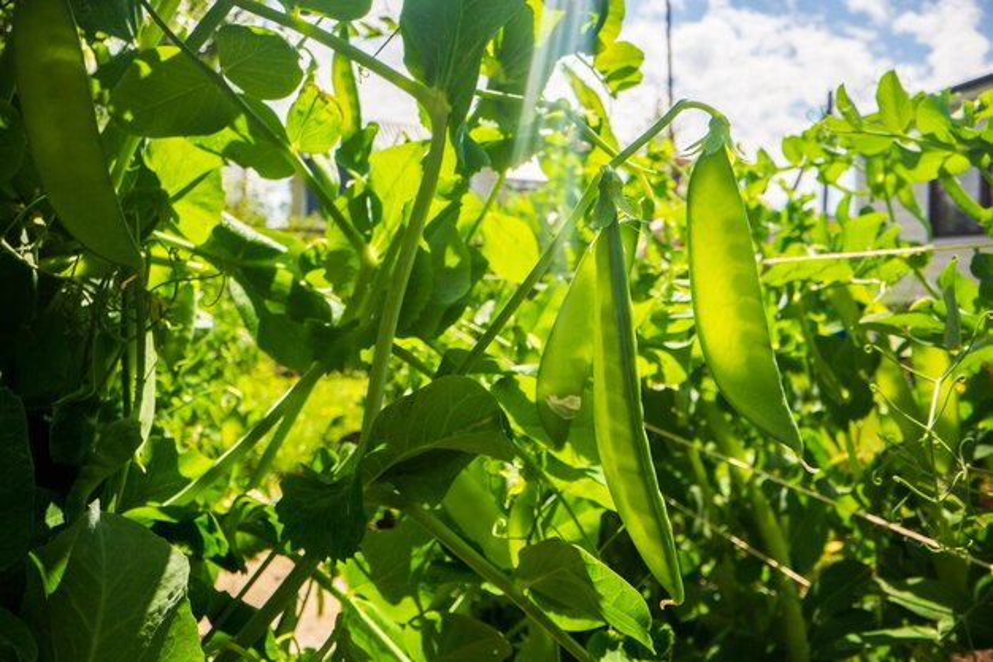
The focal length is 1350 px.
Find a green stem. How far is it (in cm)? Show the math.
Position in the image: (403, 280)
Opposite edges: (359, 454), (444, 115)
Span in the image = √((444 − 359)² + (454 − 115)²) = 349 px
Physical span ≈ 7.2 cm
Distance = focal length × physical span / span in the image = 1350 × 7.2 / 349 = 27.9 cm
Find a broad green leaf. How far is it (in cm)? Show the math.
Position in the image: (437, 426)
Opposite edges: (373, 443), (500, 410)
Span in the image = √((500 − 373)² + (443 − 410)²) = 131 px
Physical span ≈ 2.7 cm
Distance = focal length × physical span / span in the image = 1350 × 2.7 / 131 = 27.8 cm
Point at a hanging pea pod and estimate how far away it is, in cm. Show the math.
Position in the image: (625, 415)
Opposite edges: (603, 186), (676, 602)
Span in the image = √((676 − 603)² + (602 − 186)²) = 422 px
Physical span ≈ 8.2 cm
Distance = focal length × physical span / span in the image = 1350 × 8.2 / 422 = 26.2 cm
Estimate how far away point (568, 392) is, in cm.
29.2
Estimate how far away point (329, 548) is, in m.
0.268
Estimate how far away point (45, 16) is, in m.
0.255
